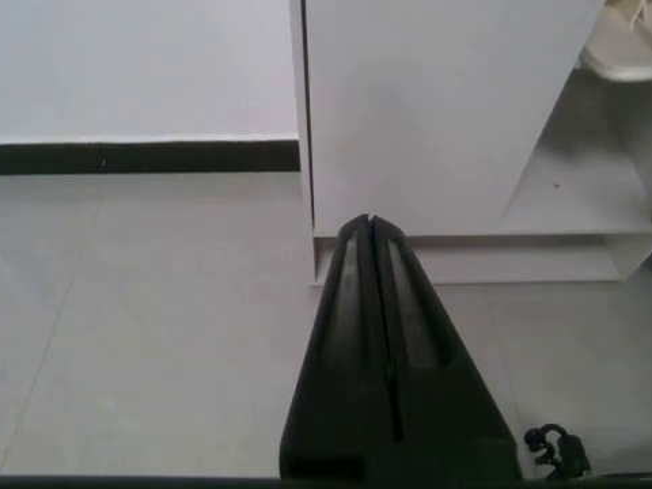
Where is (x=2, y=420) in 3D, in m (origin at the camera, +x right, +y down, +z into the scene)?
(-0.457, 0.248, 0.613)

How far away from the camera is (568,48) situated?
41.7cm

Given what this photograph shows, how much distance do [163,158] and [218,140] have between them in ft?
0.380

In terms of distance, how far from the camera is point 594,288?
29.95 inches

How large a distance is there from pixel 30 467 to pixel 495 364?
66.1 cm

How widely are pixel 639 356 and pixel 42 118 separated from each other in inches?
43.11

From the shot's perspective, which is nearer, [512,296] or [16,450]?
[16,450]

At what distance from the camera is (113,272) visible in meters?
0.757

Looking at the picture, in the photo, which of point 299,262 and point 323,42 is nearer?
point 323,42

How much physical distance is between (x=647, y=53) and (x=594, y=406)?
484mm

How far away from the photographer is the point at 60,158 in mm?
845

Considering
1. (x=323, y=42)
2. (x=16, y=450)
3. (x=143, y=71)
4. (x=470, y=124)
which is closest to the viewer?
(x=323, y=42)

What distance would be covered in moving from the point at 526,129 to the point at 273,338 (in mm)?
463

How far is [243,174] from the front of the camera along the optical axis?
0.886 m

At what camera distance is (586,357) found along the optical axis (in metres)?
0.685

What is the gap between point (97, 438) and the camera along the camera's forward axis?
601mm

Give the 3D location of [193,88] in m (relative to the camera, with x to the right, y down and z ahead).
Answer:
(-0.229, -0.267, 0.757)

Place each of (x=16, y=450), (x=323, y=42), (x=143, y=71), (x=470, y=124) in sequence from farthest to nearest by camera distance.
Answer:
(x=143, y=71)
(x=16, y=450)
(x=470, y=124)
(x=323, y=42)

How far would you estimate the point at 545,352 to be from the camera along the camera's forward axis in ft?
2.263

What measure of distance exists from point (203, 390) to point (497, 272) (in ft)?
1.695

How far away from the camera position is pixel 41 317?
705mm

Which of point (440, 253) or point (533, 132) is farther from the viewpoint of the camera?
point (440, 253)

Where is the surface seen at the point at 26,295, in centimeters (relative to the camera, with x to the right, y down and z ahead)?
(-49.9, 8.5, 72.7)
